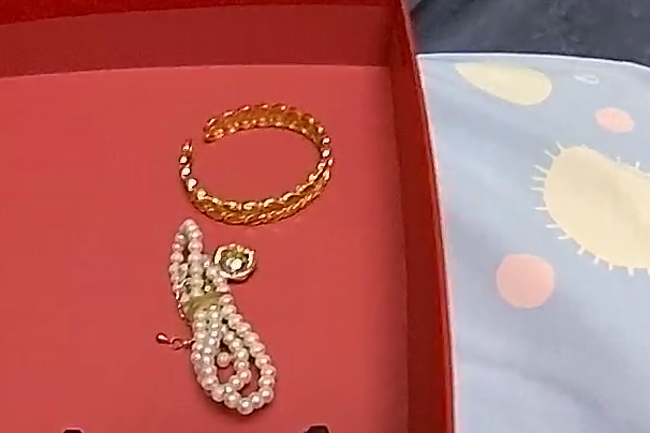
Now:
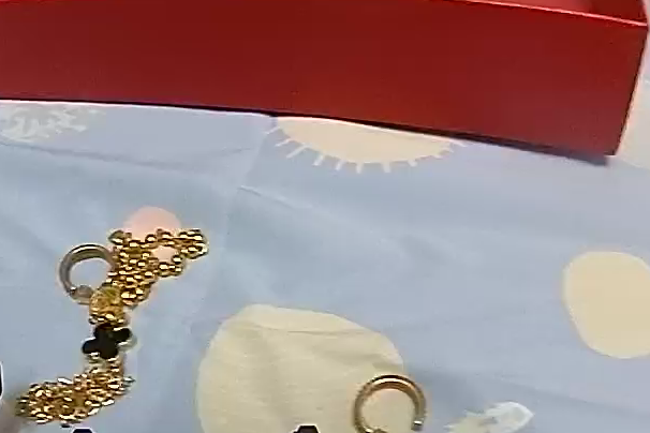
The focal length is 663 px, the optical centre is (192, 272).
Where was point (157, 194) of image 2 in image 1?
out of view
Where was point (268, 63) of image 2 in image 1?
out of view
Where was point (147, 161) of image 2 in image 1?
out of view
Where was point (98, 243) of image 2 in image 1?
out of view
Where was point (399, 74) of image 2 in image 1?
out of view
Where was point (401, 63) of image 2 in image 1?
out of view
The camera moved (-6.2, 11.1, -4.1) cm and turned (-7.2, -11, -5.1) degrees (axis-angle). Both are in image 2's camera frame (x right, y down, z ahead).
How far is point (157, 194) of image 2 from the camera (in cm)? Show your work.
Match in image 1: out of view, so can't triangulate
Depth by eye ≈ 20.6 cm
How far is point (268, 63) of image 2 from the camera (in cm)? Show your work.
Match in image 1: out of view, so can't triangulate
Depth by eye ≈ 19.7 cm
